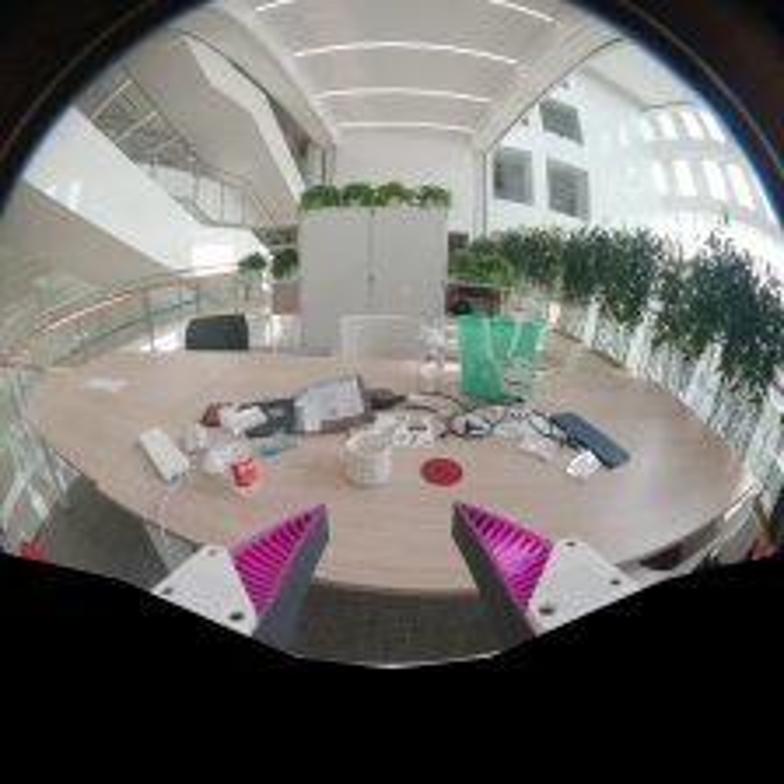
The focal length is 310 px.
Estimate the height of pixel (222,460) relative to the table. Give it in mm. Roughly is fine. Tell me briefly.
Relative to the table, the height of pixel (222,460) is 22 mm.
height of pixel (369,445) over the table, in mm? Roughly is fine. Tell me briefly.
Relative to the table, the height of pixel (369,445) is 51 mm.
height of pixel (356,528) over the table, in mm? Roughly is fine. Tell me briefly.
Relative to the table, the height of pixel (356,528) is 0 mm.
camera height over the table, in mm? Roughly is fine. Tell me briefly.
The camera is 405 mm above the table.
